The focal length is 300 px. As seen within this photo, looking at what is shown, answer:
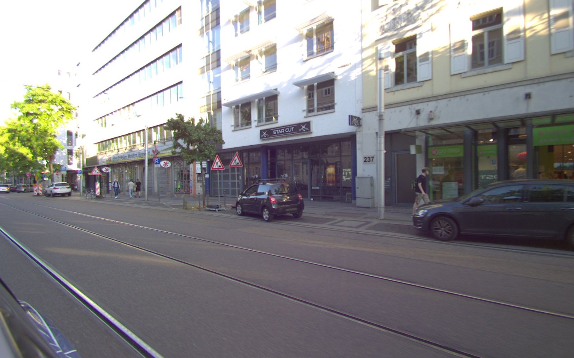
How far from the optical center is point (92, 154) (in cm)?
4065

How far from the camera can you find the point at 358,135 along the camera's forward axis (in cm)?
1541

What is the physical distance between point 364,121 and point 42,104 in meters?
46.2

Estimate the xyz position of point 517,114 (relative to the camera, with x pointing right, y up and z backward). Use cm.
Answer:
(720, 189, -914)

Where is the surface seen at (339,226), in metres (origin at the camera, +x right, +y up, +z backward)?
(1.91, -1.59, -10.01)

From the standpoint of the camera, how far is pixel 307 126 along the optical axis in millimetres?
16361

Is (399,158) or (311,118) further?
(311,118)

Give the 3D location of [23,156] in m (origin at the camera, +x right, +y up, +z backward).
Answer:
(-46.19, 3.76, -53.11)

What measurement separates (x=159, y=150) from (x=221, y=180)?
301 inches

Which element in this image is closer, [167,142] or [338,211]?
[338,211]

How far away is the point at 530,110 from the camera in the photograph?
1010 centimetres

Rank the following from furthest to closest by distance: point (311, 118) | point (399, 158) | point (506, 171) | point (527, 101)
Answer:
point (311, 118)
point (399, 158)
point (506, 171)
point (527, 101)

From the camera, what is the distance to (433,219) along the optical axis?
25.1 ft

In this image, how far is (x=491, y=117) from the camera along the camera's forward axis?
9596 millimetres

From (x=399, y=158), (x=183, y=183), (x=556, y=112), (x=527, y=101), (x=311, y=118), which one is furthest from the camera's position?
(x=183, y=183)

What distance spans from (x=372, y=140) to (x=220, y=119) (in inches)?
514

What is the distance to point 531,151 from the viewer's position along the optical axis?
10.4 metres

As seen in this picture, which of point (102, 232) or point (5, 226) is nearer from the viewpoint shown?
point (102, 232)

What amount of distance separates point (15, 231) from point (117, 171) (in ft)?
100

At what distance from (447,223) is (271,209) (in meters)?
5.79

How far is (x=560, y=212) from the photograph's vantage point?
20.3ft

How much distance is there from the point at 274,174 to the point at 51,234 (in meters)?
13.4

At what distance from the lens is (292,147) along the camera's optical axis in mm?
18968
